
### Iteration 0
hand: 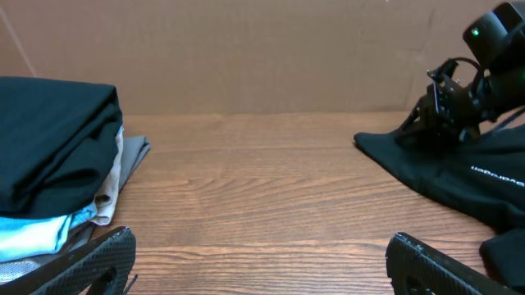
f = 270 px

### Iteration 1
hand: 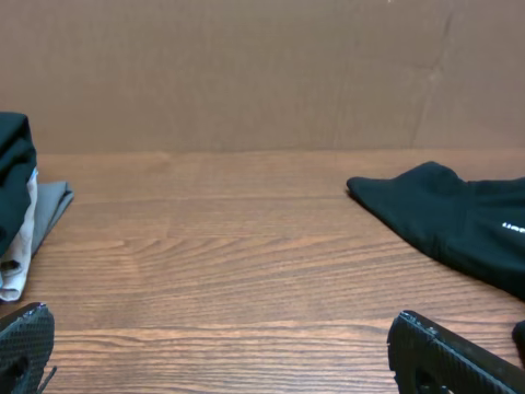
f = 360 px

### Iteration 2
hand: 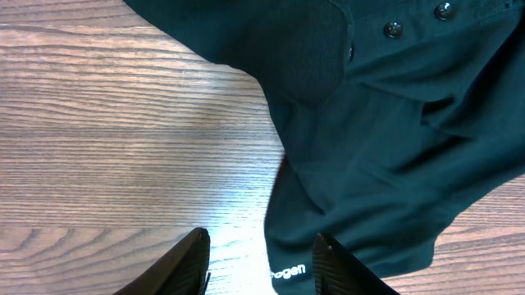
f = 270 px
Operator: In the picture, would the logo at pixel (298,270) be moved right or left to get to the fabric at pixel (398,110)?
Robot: right
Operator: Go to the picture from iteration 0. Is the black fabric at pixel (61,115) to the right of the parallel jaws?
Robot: nope
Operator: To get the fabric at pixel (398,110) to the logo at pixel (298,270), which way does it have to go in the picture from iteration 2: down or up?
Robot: down
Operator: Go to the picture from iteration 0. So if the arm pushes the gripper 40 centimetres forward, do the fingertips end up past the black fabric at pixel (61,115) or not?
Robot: yep
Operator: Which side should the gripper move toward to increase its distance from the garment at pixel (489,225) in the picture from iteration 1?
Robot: left
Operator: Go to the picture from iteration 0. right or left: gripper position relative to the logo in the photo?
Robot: left
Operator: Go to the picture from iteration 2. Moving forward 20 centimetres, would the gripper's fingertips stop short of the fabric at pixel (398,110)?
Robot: nope
